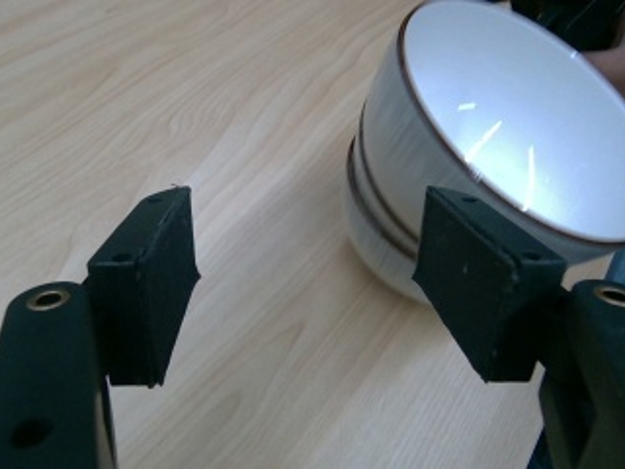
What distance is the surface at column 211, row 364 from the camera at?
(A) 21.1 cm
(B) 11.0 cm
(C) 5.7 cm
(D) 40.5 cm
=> A
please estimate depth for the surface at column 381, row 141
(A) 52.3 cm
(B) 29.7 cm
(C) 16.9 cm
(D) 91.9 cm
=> C
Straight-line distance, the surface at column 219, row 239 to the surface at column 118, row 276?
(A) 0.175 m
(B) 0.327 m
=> A
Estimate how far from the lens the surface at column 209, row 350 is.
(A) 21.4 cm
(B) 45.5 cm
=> A
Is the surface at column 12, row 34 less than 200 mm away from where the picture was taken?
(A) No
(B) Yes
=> A
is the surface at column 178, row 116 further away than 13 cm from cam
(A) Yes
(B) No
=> A
